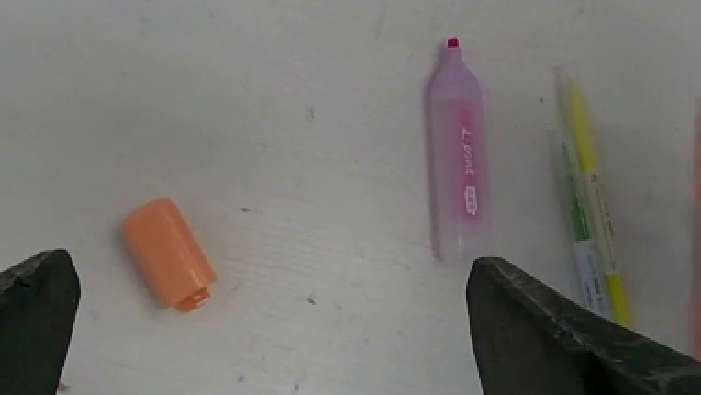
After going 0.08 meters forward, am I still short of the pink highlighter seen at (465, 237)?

yep

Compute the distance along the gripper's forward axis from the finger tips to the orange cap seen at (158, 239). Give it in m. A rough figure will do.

~0.08 meters

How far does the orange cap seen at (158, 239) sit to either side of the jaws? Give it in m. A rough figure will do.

left by 0.05 meters

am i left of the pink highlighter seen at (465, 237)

yep

